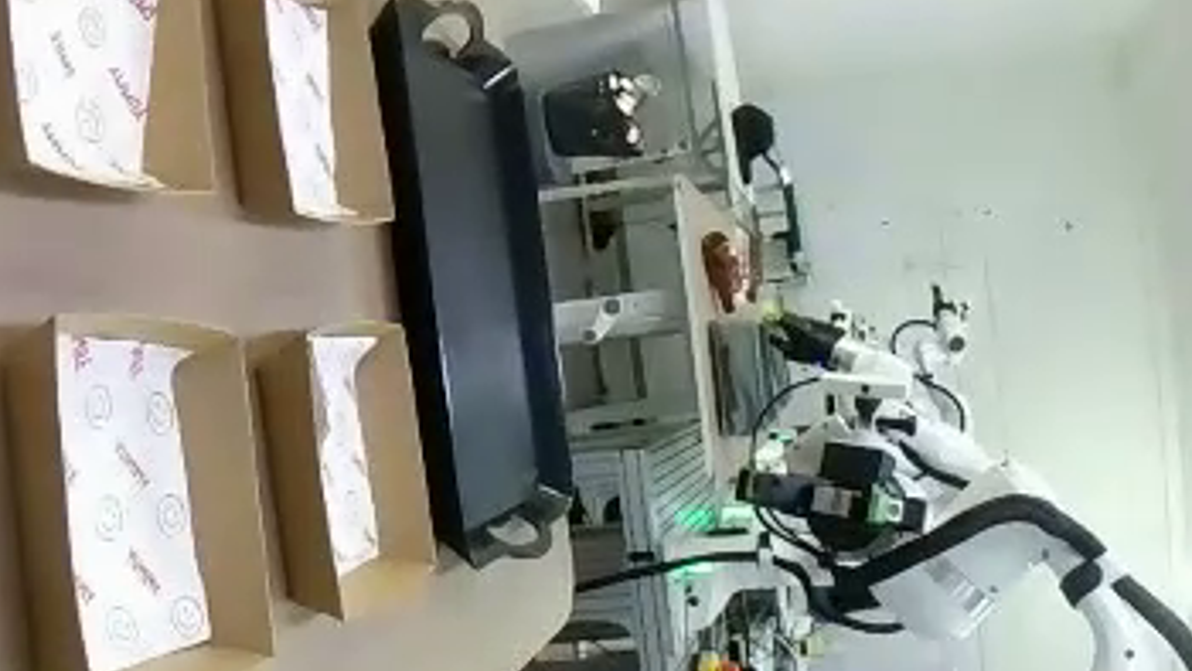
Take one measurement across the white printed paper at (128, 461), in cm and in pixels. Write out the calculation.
Real span ≈ 12.9 cm
Opposite edges: (118, 343), (146, 659)
Span in the image = sqrt((146 - 118)^2 + (659 - 343)^2) = 317 px
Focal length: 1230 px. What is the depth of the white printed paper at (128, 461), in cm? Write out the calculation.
Depth = focal length * real span / span in the image = 1230 * 12.9 / 317 = 50.1 cm
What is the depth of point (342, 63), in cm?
71.3
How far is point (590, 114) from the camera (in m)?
3.21
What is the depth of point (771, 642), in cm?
286.3
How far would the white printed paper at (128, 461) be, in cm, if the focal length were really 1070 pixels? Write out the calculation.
Depth = focal length * real span / span in the image = 1070 * 12.9 / 317 = 43.5 cm
